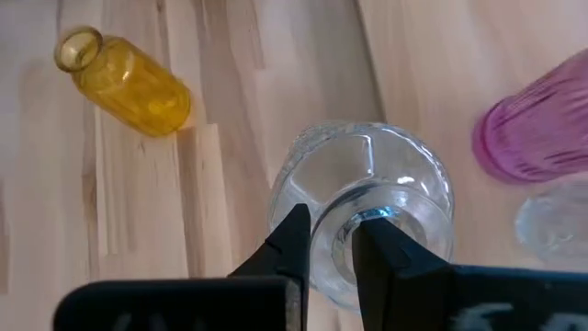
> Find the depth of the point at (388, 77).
Approx. 249 mm
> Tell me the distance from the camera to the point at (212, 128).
Approx. 301 mm
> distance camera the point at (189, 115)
Approx. 306 mm
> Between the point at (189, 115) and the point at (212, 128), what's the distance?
Approx. 29 mm
